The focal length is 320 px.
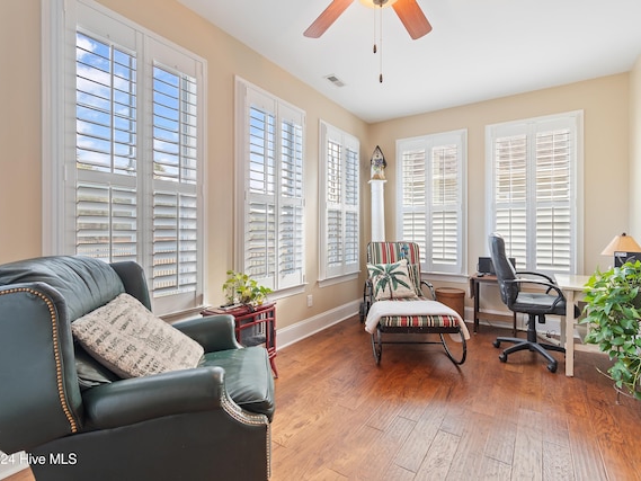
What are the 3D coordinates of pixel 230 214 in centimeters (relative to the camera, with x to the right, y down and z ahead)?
(-74, -21, 272)

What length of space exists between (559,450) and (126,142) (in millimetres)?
2968

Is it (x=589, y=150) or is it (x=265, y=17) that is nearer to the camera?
(x=265, y=17)

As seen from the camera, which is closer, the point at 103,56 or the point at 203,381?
the point at 203,381

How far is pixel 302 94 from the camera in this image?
349 centimetres

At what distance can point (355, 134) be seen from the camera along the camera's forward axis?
4443 mm

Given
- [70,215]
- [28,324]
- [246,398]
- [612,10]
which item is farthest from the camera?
[612,10]

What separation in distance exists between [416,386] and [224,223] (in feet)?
6.38

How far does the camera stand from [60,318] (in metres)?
1.04

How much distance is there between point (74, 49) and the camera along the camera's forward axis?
71.6 inches

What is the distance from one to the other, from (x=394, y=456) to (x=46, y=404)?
1.47m

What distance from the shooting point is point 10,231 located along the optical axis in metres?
1.65

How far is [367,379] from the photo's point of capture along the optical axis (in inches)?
99.0

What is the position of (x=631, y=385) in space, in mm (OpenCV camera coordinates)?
(1967, 918, 1966)

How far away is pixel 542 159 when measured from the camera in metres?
3.55

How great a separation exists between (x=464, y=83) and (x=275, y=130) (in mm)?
2105

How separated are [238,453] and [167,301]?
1340 mm

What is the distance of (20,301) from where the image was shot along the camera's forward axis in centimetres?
100

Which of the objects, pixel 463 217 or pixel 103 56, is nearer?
pixel 103 56

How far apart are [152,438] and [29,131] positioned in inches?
63.5

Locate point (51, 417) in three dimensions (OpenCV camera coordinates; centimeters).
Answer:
(-82, 54, 103)

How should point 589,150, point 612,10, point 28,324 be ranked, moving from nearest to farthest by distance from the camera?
point 28,324
point 612,10
point 589,150

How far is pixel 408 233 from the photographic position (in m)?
4.42
